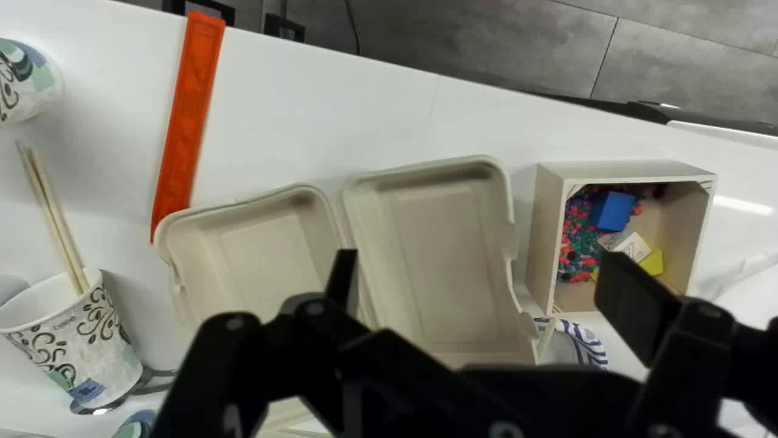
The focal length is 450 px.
Input: If I'm looking through this camera, how far away is the blue block @ (611, 208)? Tell me briefly.
Output: 41.5 cm.
Input: How much jaw opening does the blue block @ (611, 208) require? Tell me briefly.
Output: Looks like 3.4 cm.
